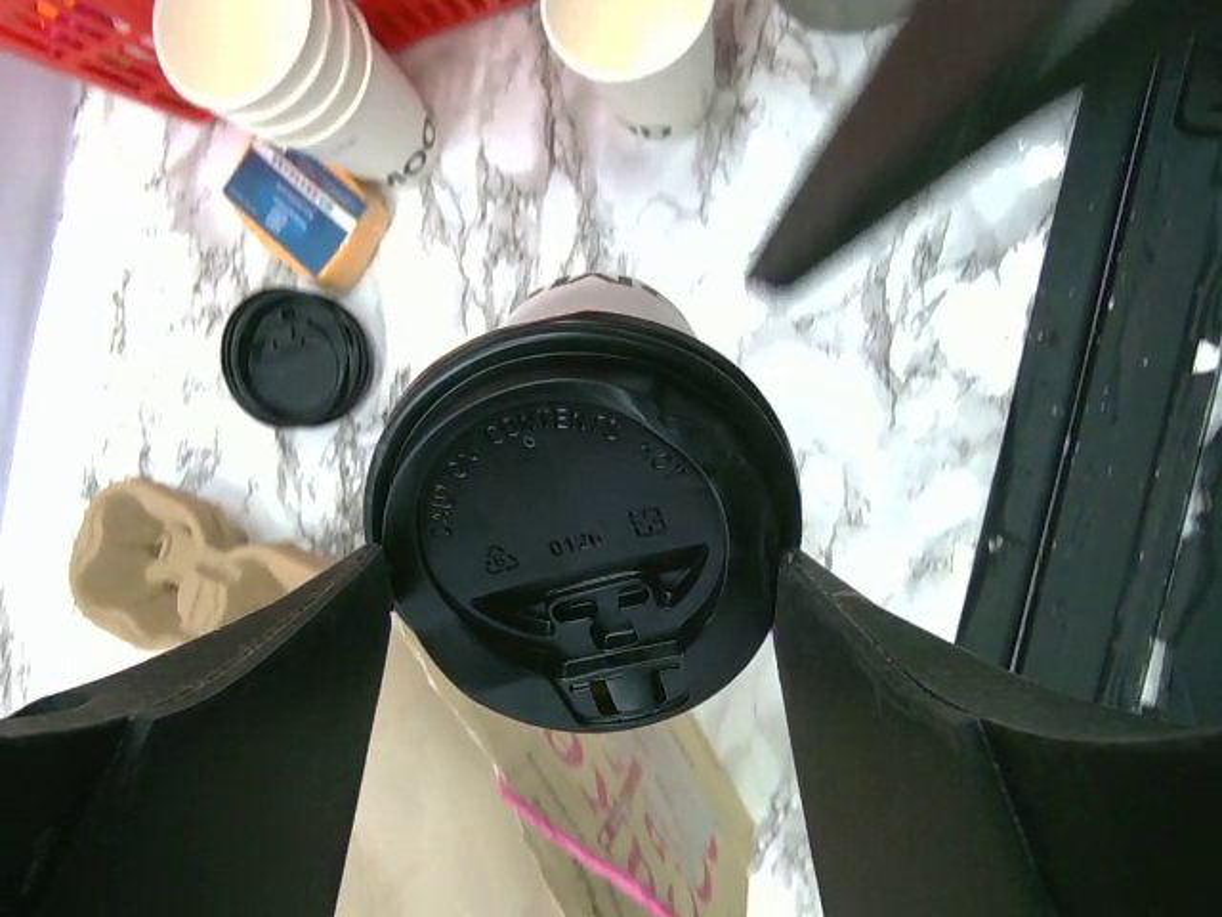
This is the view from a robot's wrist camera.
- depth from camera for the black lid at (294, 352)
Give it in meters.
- 0.498 meters
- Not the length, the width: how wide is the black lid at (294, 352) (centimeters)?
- 10.1 centimeters
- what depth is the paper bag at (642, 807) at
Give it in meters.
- 0.303 meters
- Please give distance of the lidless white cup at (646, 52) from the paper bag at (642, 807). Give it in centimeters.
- 35.9 centimeters
